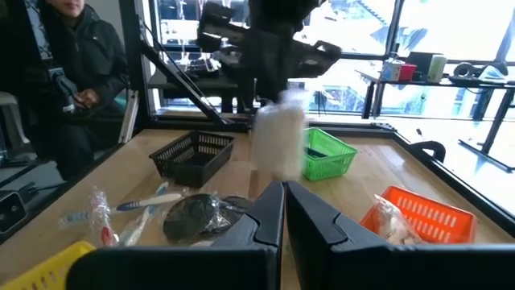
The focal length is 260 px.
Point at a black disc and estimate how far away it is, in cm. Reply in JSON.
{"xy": [190, 214], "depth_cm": 37.9}
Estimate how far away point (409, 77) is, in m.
2.211
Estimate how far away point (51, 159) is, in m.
1.292
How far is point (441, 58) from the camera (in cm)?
218.3
